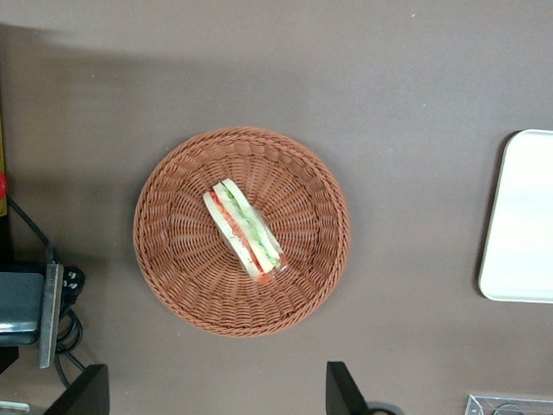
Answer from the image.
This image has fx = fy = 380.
What's the depth to point (190, 376) (mm)? Just the number.
Answer:
598
Point (314, 54) — depth (mm)? Just the number.
Answer:
528
how far is it point (314, 54) to point (494, 250)
Measure in mm. Just the number.
Answer:
402
what is distance between point (190, 376) and point (280, 98)
Measure in mm. Just the number.
Answer:
452
Point (350, 166) and point (260, 47): distance (mm)? Just the number.
Answer:
207
From where this photo was taken, how far away is point (280, 98) (mm)? Just the number.
Answer:
535
